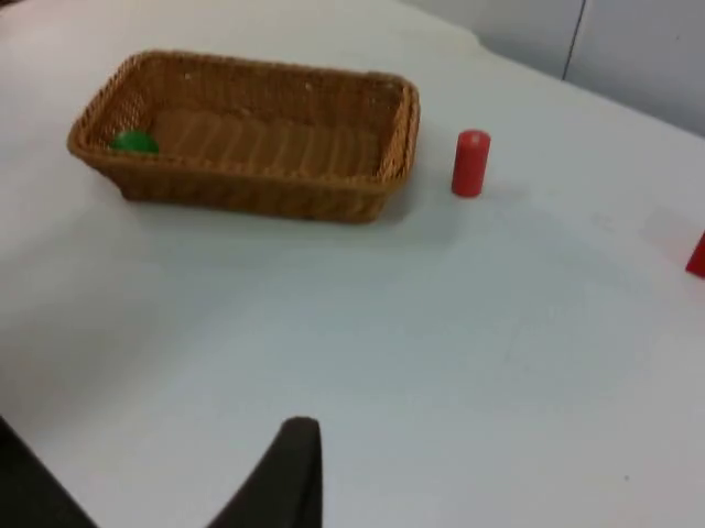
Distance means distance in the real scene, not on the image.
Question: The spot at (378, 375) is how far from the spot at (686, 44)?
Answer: 51.0 centimeters

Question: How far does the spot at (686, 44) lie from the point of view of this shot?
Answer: 70.8 centimeters

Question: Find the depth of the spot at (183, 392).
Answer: 47.3 centimeters

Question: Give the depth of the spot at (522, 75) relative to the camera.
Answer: 79.9 centimeters

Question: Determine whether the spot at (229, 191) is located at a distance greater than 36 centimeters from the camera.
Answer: yes

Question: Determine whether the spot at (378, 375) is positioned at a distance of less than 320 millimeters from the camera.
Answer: no

